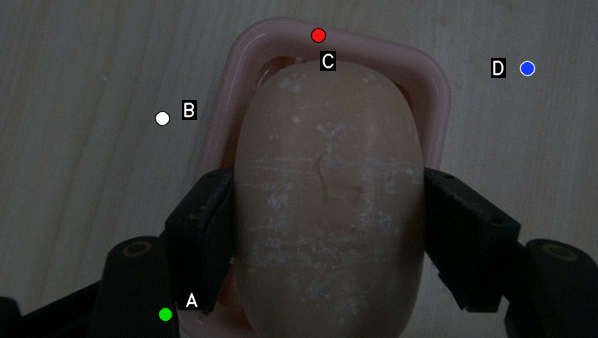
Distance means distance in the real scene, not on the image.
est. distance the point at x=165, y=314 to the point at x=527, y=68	17.9 centimeters
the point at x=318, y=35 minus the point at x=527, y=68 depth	-2.9 centimeters
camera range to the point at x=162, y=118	14.3 centimeters
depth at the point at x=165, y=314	4.9 centimeters
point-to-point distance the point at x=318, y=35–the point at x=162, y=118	8.0 centimeters
